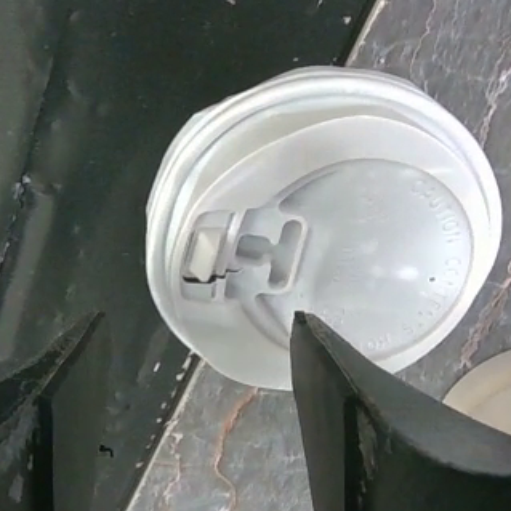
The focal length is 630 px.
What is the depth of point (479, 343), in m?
0.186
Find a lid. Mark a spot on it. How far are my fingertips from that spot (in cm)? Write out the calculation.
Where the fingertips would meet: pixel (200, 329), depth ~ 14.9 cm
Lid: pixel (327, 193), depth ~ 14.6 cm
Forward = object depth - fingertip depth = 14.6 - 14.9 = -0.3 cm
Right of the fingertips ~ 3.0 cm
Down from the fingertips ~ -3.2 cm
Total distance = sqrt(forward**2 + right**2 + down**2) = sqrt((-0.3)**2 + 3.0**2 + (-3.2)**2) = 4.4 cm
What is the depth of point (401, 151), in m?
0.139
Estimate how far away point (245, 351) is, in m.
0.163
